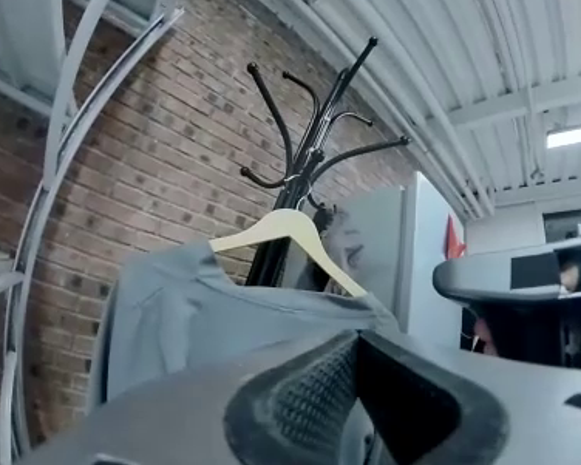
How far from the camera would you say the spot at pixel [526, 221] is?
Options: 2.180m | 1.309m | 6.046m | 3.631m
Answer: 2.180m
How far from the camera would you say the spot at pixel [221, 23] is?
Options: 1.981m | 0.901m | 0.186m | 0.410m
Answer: 0.901m
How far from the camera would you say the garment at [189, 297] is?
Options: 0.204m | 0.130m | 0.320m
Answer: 0.320m
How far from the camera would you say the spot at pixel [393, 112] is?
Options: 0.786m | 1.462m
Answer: 1.462m
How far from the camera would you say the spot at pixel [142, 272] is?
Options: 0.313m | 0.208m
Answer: 0.313m
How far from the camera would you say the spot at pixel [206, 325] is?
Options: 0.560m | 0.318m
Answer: 0.318m
